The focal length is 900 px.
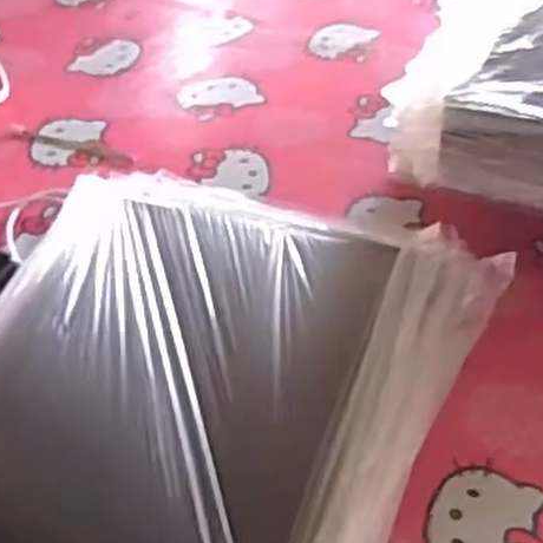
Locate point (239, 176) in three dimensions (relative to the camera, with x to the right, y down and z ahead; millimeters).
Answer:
(-28, -83, 818)

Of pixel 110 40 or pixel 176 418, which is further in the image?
pixel 110 40

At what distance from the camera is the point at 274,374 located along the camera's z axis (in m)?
0.601

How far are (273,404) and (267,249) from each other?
0.480 ft

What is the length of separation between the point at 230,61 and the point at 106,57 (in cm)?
12.9

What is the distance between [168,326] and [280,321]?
7.8cm

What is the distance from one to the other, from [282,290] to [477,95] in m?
0.198

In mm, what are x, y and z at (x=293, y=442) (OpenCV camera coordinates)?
(14, 108, 560)

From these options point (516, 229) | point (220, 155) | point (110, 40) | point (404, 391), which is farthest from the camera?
point (110, 40)

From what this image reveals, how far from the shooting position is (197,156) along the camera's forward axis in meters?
0.840

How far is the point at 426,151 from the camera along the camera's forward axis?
694 millimetres

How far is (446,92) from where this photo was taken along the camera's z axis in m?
0.662

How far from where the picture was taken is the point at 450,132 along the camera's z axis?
26.52 inches

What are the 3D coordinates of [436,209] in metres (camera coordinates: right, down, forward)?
(0.140, -0.052, 0.764)

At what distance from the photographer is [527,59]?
0.665 meters

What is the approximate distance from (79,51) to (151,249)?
0.394 m

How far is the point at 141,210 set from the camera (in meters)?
0.721

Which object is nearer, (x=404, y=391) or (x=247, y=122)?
(x=404, y=391)

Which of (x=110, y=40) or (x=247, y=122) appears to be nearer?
(x=247, y=122)

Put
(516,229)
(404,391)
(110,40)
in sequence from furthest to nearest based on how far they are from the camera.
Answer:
1. (110,40)
2. (516,229)
3. (404,391)

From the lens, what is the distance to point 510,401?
0.610 meters

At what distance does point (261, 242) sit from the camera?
0.695 metres

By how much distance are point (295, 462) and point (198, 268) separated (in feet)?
0.613
